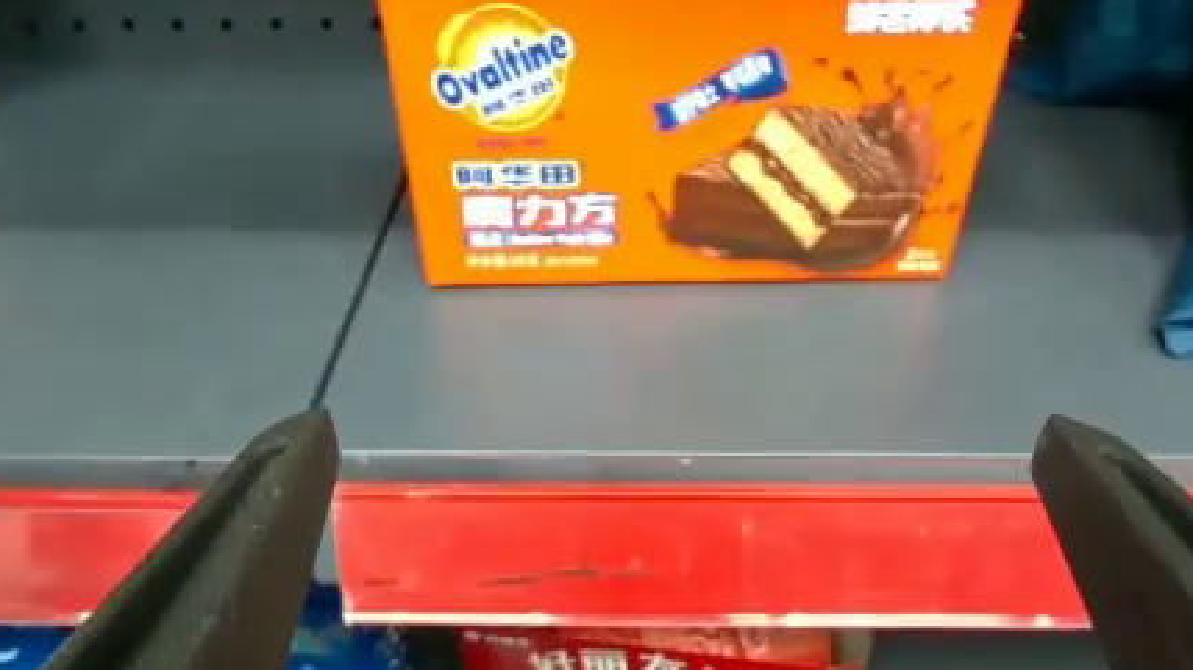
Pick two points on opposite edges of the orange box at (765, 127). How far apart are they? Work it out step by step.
True size: about 17.9 cm
Endpoints: (399, 127), (988, 127)
Apparent size = 988 - 399 = 589 px
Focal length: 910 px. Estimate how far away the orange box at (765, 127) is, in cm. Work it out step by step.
Distance from the camera = focal length * true size / apparent size = 910 * 17.9 / 589 = 27.7 cm
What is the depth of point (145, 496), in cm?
25.6
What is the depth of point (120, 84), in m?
0.444
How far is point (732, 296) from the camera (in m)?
0.308
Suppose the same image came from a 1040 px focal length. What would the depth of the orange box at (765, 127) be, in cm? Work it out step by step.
Distance from the camera = focal length * true size / apparent size = 1040 * 17.9 / 589 = 31.6 cm
